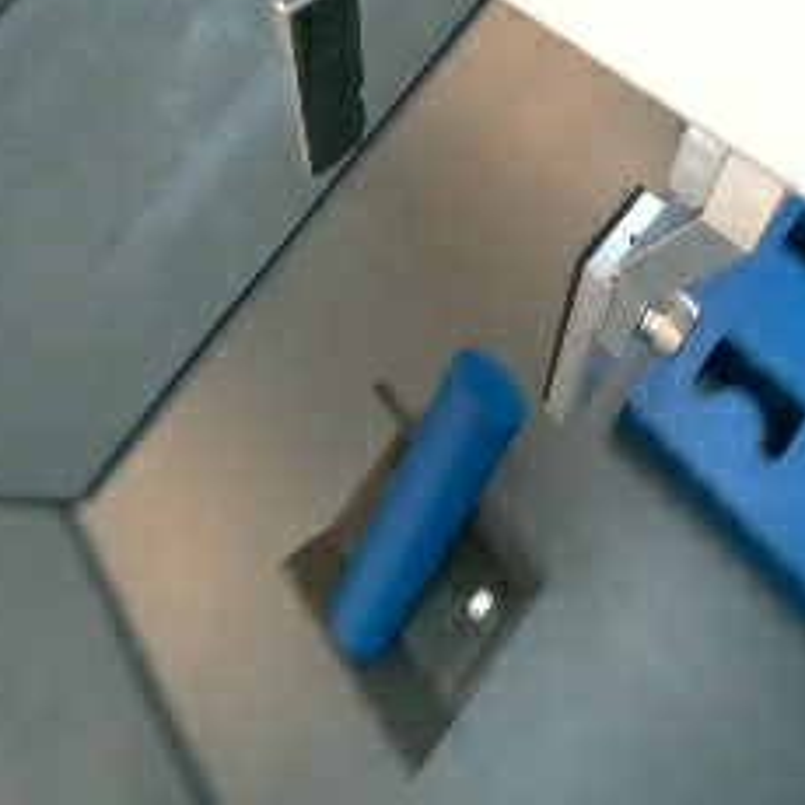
required jaw opening for the smooth blue cylinder:
4 cm
